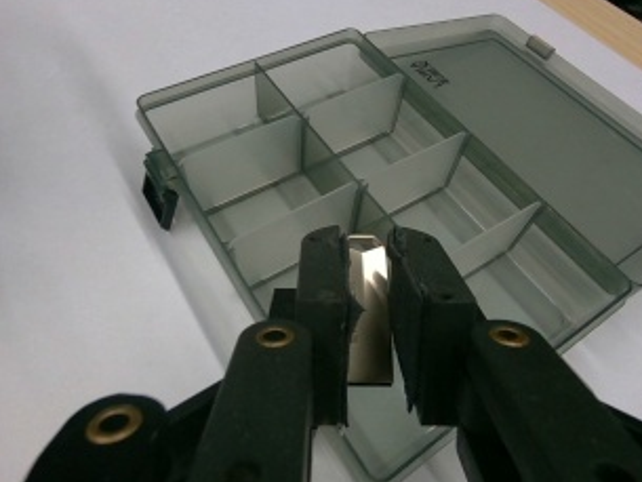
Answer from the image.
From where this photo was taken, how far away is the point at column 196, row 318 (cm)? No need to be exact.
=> 20 cm
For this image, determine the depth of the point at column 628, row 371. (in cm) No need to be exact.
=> 20 cm
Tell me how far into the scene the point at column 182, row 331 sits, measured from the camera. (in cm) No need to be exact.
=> 20 cm
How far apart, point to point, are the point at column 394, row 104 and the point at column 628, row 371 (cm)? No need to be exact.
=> 17 cm
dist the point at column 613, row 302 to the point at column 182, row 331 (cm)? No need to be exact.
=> 18 cm
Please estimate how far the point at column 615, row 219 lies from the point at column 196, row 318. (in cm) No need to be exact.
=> 22 cm
